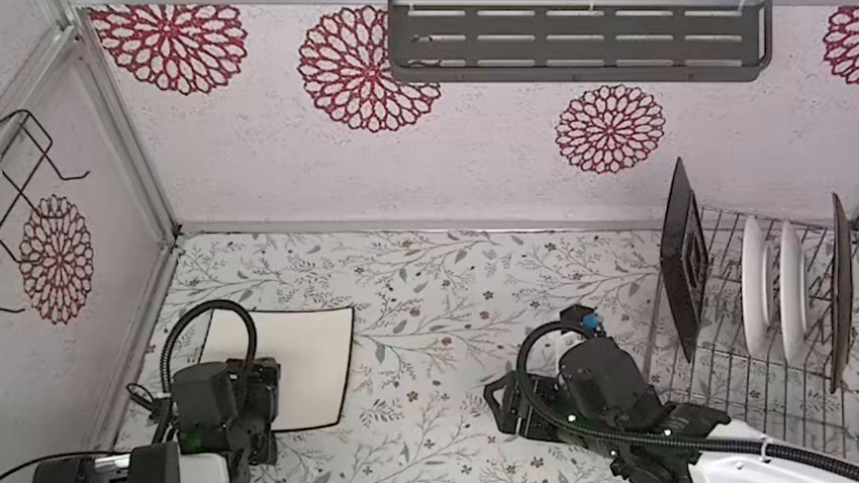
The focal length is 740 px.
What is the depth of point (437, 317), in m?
1.121
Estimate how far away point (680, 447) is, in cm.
61.8
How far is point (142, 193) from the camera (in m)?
1.186
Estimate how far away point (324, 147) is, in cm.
114.6
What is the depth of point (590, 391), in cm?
66.4
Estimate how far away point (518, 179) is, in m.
1.220
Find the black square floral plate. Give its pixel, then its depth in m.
(684, 252), 0.933 m
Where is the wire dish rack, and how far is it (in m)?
(810, 334), 1.013 m
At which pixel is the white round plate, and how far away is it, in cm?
(756, 259), 98.2 cm
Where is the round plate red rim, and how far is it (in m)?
(794, 262), 0.982 m
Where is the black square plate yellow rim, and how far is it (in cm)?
(843, 253), 93.1 cm
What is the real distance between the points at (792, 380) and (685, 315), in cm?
20.4
